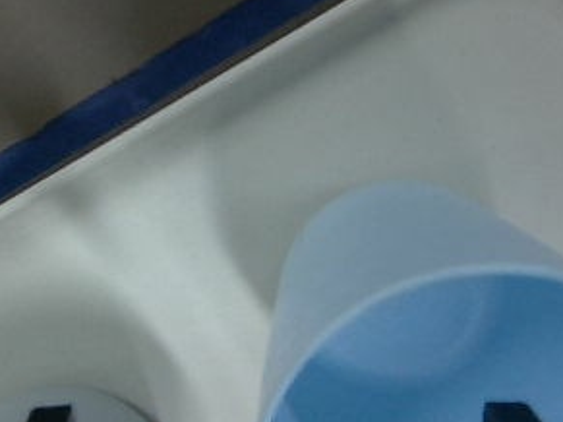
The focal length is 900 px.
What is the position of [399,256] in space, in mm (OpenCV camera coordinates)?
(21, 8, 164)

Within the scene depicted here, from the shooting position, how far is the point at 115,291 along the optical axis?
22.8cm

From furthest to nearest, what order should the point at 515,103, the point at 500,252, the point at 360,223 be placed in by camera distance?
the point at 515,103
the point at 360,223
the point at 500,252

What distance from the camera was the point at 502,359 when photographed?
0.220 metres

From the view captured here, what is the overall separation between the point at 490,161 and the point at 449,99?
0.019m

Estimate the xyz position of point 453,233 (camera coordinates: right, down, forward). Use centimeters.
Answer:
(3.4, 0.4, 18.2)

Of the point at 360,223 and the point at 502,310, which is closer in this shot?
the point at 360,223

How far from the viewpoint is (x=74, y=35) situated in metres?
0.210

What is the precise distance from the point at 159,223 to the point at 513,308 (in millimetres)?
87

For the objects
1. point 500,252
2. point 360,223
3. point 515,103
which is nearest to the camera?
point 500,252

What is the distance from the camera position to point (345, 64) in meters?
0.215

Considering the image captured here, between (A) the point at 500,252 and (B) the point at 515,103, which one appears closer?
(A) the point at 500,252

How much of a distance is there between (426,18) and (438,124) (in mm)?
26

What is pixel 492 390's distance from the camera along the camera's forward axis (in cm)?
22.0

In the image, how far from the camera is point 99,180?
0.219 meters

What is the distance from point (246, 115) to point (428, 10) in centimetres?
5.0

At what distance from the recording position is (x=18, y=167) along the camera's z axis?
219mm

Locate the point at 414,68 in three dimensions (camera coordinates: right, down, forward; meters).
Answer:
(0.032, -0.034, 0.216)

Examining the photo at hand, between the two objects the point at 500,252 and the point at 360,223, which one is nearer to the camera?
the point at 500,252

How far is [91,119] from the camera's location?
0.217m

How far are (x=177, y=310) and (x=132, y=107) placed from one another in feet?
0.175

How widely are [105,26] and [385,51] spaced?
0.068 m

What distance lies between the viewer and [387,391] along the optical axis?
9.08 inches
